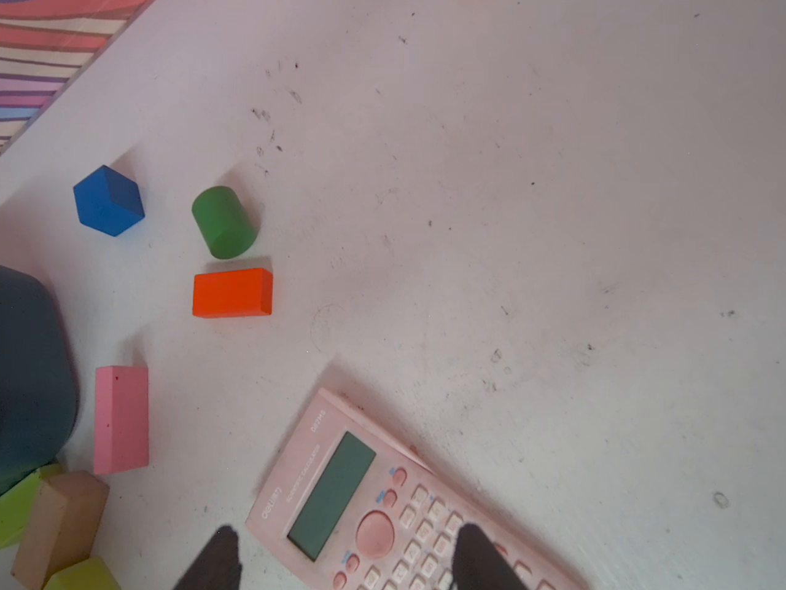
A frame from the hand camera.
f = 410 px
With y pointing up, when moving the mouse from the pink calculator at [418, 522] to the pink bar at [120, 417], is the vertical offset negative or positive?
Answer:
positive
To set a cup at the far right of the pair in the image, next to which object should it go, the pink bar at [120, 417] or the pink calculator at [418, 522]?
Answer:
the pink calculator
If a plate must go to the left of both the pink calculator at [418, 522] and the pink bar at [120, 417] in the image, which one must it go beside, the pink bar at [120, 417] or the pink calculator at [418, 522]?
Answer:
the pink bar
To drag the storage bin at [25, 362] toward the middle of the image, which side of it do you hold, left or right?
Answer:
right
Suppose a haze effect is added that grows stronger toward the bottom of the picture; which of the pink calculator at [418, 522] or the pink bar at [120, 417] looks hazier?
Answer:
the pink calculator
Would swinging the camera left bring the storage bin at [25, 362] closer to the middle of the image?
Answer:
yes
